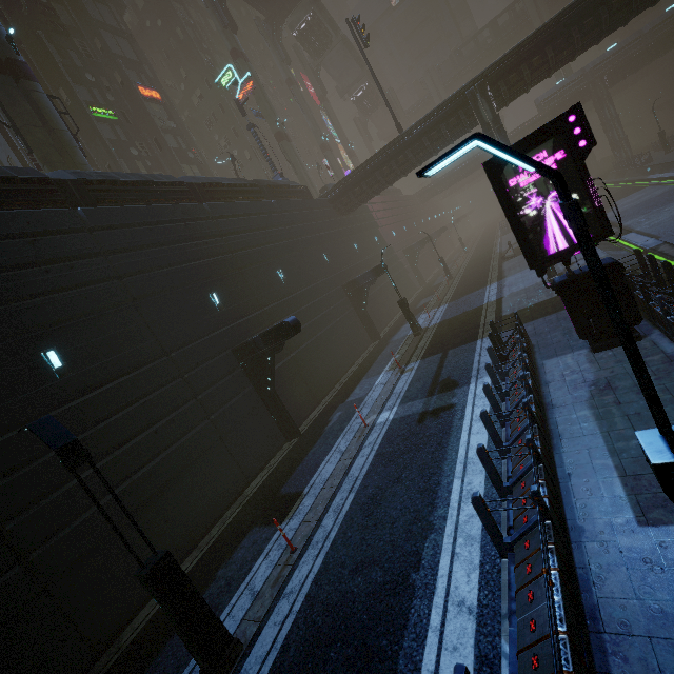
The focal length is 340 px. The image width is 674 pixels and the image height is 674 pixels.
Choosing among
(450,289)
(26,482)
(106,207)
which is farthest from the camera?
(450,289)

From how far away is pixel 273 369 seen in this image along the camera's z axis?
1448 centimetres

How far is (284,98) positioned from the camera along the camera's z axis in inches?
2235

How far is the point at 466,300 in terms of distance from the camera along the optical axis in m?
22.7

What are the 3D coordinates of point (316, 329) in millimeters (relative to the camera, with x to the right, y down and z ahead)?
(-1249, -480, 20500)

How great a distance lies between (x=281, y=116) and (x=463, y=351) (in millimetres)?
54775

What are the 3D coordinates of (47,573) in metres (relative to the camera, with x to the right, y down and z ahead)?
(-6.96, 5.69, 8.12)

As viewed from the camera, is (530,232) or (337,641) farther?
(530,232)

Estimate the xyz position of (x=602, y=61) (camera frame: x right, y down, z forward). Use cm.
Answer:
(3376, -3496, 4278)

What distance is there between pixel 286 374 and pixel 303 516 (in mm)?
8365

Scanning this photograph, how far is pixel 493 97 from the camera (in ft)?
71.5

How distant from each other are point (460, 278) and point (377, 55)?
241 feet

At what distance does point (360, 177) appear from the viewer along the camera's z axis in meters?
26.5

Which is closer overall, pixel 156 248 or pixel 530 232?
pixel 530 232

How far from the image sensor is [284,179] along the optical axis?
26.3m

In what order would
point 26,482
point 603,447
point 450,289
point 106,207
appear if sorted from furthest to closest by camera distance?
1. point 450,289
2. point 106,207
3. point 26,482
4. point 603,447

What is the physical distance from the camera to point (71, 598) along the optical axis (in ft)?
27.6

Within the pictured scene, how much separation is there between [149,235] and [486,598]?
50.4ft

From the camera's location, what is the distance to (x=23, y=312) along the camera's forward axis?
9555 mm

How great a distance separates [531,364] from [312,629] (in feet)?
27.4

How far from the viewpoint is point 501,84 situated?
21.1 metres

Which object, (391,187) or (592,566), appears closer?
(592,566)

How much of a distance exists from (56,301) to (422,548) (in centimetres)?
1204
